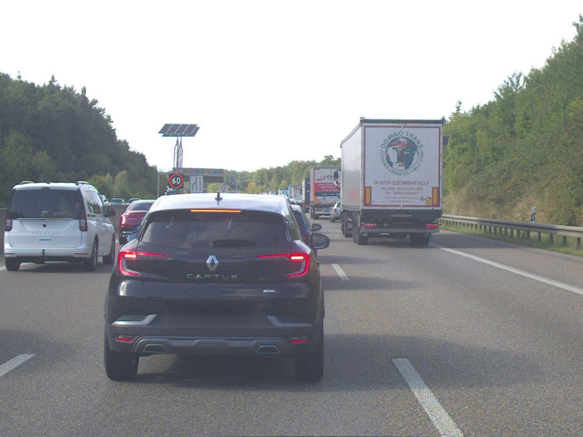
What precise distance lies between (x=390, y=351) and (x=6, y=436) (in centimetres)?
540

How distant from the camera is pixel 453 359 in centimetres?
1204

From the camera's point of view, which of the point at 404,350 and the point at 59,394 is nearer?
the point at 59,394

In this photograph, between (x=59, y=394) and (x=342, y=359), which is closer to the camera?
(x=59, y=394)

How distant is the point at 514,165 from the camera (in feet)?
252

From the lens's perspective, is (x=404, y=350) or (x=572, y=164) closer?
(x=404, y=350)

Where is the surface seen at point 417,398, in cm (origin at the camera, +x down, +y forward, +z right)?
(138, 966, 98)

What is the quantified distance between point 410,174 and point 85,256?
1593 centimetres

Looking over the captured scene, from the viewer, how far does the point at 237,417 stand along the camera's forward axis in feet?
28.8

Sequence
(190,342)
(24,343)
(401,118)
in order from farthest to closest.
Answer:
(401,118)
(24,343)
(190,342)

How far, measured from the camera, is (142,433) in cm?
815

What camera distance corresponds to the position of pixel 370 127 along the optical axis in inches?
1518

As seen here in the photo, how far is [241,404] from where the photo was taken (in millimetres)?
9173

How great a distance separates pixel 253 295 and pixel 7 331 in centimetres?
549

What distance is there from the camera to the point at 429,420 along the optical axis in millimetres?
8507

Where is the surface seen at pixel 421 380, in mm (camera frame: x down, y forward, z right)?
(1362, 10542, 1100)

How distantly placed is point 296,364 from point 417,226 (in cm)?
2885

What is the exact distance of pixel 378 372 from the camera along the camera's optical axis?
36.0ft

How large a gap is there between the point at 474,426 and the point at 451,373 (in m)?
2.66

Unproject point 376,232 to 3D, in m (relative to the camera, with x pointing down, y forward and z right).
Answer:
(0.47, 41.02, 2.78)

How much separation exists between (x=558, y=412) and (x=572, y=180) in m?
51.4

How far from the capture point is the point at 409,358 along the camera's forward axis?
1196 centimetres

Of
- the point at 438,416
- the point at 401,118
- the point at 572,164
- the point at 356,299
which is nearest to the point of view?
the point at 438,416
